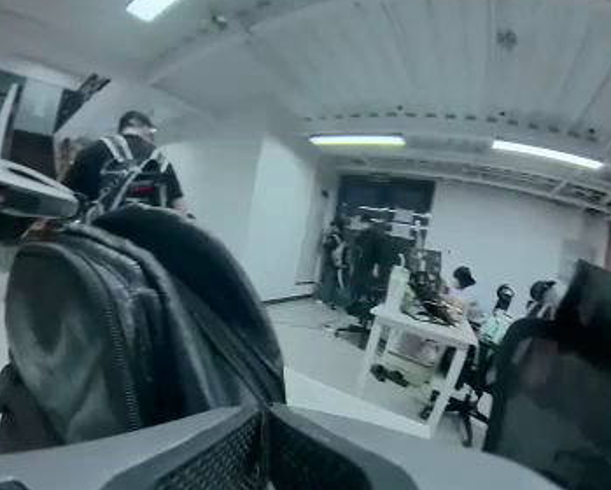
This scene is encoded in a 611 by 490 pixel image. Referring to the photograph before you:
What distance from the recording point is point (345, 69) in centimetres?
250.7

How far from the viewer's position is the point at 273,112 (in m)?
3.392

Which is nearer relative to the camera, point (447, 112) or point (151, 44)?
point (151, 44)

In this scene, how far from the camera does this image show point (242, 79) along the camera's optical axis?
2873 mm

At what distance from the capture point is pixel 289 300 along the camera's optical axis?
4.463 meters

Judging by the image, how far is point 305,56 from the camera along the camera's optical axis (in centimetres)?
238.5

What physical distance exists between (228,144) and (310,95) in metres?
1.279

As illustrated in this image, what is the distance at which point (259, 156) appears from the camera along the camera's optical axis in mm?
3264

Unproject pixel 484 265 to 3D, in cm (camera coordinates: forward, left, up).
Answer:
(383.2, -278.8, -25.3)

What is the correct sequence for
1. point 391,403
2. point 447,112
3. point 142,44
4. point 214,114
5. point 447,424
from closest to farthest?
1. point 447,424
2. point 391,403
3. point 142,44
4. point 447,112
5. point 214,114

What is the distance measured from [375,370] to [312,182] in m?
3.122

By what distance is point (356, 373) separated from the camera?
2.295 m

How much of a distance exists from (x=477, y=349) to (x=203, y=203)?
3.549m

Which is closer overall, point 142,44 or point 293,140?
point 142,44

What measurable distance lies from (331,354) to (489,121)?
10.366ft

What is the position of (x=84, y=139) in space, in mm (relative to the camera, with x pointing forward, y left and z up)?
(4522, 4734, 2521)

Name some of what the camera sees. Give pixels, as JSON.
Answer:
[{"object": "bag", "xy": [128, 333]}]

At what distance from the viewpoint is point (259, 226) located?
3450 mm
